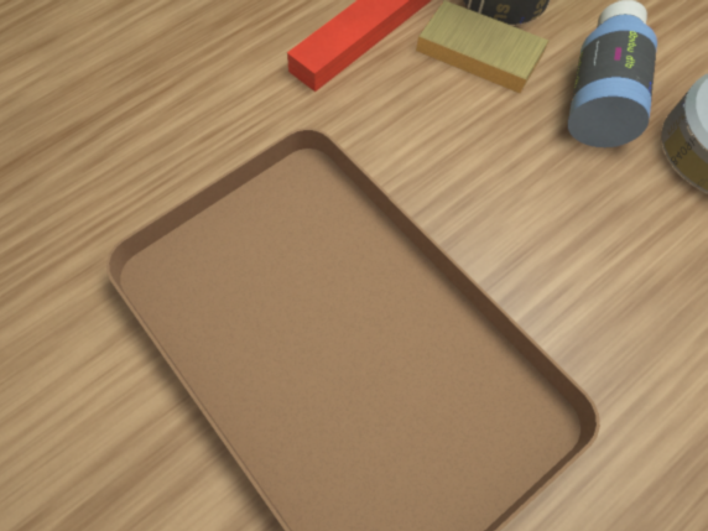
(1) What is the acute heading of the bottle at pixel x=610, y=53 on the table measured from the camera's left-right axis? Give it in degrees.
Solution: 74
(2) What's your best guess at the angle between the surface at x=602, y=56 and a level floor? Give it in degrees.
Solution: 41
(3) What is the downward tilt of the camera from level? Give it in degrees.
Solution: 64
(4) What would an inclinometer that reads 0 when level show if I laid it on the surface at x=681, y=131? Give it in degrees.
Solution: 90
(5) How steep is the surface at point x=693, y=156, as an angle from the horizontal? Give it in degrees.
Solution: 90
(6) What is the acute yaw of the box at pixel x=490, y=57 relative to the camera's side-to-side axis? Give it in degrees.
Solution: 29
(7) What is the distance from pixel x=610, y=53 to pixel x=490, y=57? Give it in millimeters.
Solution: 75
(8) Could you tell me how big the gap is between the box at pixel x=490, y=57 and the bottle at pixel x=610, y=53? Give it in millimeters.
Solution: 22
